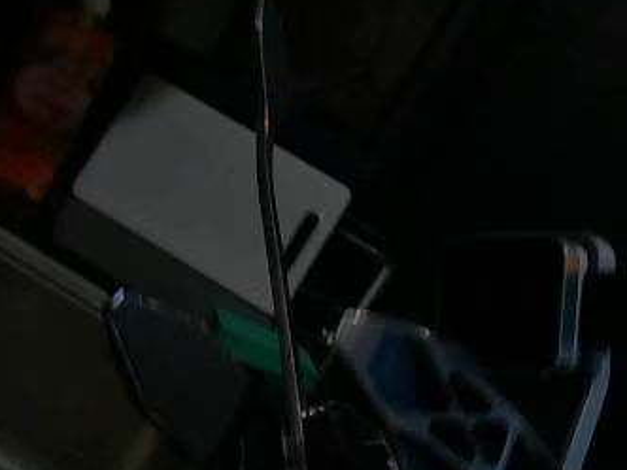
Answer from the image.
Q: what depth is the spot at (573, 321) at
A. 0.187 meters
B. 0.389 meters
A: A.
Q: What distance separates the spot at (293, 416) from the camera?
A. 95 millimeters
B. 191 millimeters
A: A.
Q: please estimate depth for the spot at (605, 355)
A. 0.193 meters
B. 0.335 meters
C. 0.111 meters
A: A.
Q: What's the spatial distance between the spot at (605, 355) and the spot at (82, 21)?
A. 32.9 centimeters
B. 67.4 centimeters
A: B.
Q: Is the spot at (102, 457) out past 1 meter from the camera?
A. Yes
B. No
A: B.
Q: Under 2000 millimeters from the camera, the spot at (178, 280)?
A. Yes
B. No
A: A.
